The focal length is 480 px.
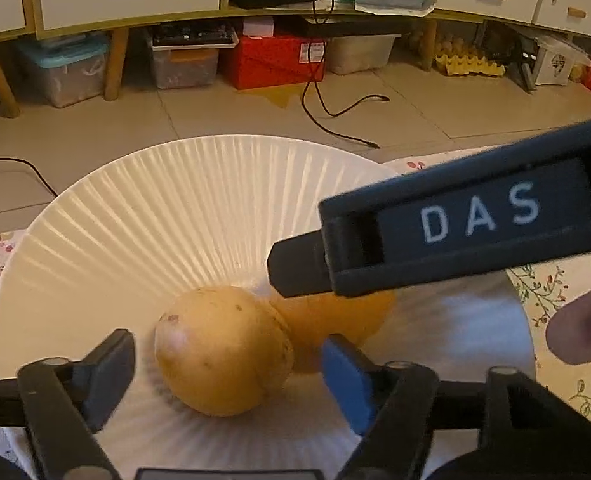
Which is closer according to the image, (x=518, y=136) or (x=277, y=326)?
(x=277, y=326)

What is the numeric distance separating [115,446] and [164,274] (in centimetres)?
8.6

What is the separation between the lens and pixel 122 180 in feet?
0.684

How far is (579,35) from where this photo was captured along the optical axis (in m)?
1.415

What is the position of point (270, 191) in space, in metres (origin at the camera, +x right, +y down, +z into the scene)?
(-0.013, -0.024, 0.240)

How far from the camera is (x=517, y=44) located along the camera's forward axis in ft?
4.385

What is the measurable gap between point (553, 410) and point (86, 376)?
99 millimetres

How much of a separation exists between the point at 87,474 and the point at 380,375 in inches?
2.68

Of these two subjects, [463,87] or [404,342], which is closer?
[404,342]

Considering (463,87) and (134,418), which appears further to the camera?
(463,87)

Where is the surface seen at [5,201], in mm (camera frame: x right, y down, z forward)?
(-483, -65, 685)

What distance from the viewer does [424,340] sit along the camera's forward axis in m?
0.196

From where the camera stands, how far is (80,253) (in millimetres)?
183

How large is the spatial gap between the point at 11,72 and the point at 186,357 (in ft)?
3.262

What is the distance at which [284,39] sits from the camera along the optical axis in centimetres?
100.4

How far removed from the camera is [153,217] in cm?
21.2

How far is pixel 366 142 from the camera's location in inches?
37.93

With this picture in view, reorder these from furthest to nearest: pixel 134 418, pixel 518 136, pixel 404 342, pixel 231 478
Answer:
pixel 518 136
pixel 404 342
pixel 134 418
pixel 231 478

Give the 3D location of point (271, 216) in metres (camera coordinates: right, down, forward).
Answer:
(-0.012, -0.012, 0.236)

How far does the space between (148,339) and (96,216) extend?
0.197 ft

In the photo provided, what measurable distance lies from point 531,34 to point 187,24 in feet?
3.697

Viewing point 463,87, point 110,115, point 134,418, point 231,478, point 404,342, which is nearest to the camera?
point 231,478

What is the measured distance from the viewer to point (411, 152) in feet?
3.157
